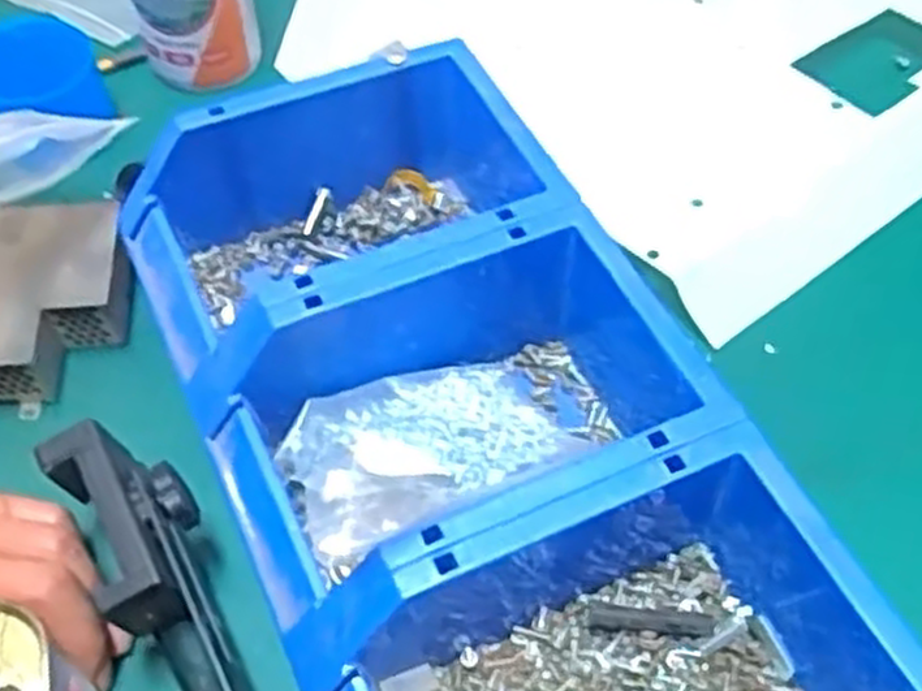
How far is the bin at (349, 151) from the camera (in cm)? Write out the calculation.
Edge pixels: (139, 280), (504, 99)
Physical span ≈ 18.5 cm
Span in the image = √((504 - 139)² + (280 - 99)²) = 407 px
Focal length ≈ 990 px
Depth = focal length × physical span / span in the image = 990 × 18.5 / 407 = 45.0 cm
